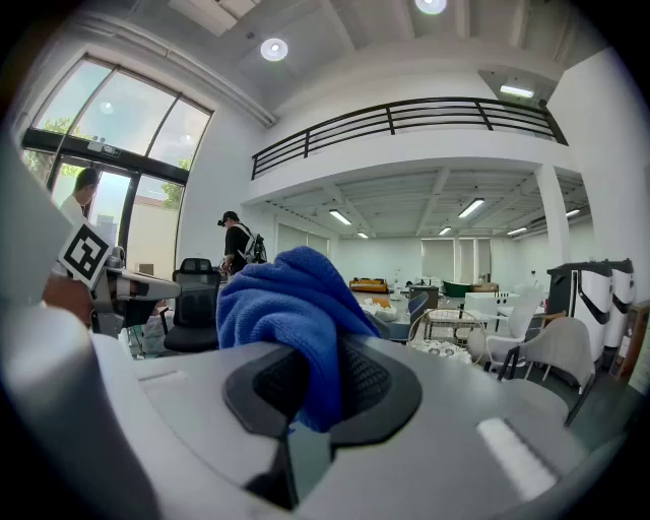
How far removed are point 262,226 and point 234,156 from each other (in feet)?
5.913

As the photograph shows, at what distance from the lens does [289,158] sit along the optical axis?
2.645 m

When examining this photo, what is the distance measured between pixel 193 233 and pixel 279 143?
8.264ft

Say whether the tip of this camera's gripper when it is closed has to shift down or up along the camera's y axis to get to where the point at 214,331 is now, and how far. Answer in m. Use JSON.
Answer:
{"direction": "down", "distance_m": 0.619}

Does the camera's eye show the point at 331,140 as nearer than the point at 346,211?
Yes

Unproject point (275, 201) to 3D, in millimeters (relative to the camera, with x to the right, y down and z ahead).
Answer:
(-1361, -1417, 3721)

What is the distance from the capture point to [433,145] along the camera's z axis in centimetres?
145.7

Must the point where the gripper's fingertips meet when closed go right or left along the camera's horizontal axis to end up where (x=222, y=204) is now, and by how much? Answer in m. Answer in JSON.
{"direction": "left", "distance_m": 2.179}

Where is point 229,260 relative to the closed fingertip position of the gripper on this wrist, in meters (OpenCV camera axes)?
(-1.107, -0.008, 1.439)

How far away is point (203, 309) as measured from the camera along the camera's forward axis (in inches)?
49.76

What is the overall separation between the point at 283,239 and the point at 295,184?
2460 millimetres

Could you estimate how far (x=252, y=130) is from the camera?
300.8 cm

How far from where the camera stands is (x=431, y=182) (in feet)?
7.854

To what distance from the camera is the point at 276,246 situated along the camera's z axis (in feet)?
13.865

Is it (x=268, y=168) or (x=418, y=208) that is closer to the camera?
(x=268, y=168)

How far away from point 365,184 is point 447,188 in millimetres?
1707

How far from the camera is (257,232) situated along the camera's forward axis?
358.5 cm

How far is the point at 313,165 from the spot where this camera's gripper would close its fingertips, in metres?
2.626

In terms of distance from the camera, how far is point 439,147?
1.425m

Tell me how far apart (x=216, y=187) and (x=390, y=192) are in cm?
362.2

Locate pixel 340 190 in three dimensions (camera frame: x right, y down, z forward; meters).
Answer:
(0.254, -1.386, 3.066)

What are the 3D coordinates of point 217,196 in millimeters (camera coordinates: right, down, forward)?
(-2244, -1218, 2608)

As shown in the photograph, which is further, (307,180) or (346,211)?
(346,211)

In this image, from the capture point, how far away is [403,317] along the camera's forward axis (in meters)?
3.578

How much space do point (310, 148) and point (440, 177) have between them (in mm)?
2292

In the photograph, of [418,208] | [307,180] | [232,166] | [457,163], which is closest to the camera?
[457,163]

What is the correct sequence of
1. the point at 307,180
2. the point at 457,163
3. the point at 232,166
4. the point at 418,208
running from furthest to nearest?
the point at 418,208 → the point at 232,166 → the point at 307,180 → the point at 457,163
